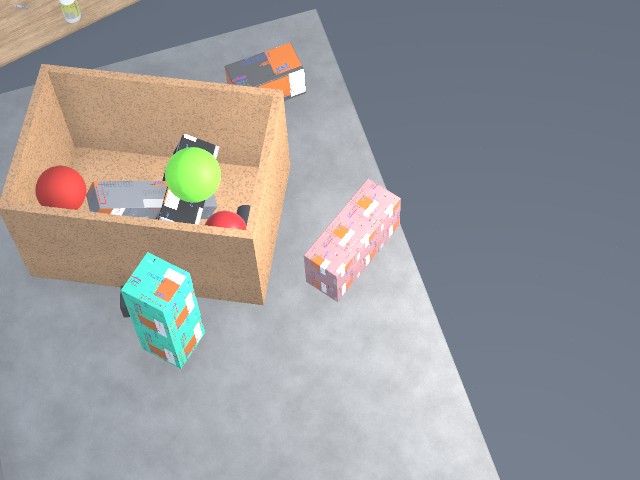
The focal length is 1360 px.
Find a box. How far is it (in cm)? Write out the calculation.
Pixel: (352, 240)
Endpoints: (314, 286), (390, 192)
Size in pixels = sqrt((390 - 314)^2 + (286 - 192)^2) = 121 px
Actual size ≈ 18.9 cm
Distance from the camera = focal length * actual size / size in pixels = 1360 * 18.9 / 121 = 212.4 cm
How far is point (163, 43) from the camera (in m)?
3.464
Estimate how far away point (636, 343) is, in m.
3.027
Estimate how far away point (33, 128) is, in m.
2.064
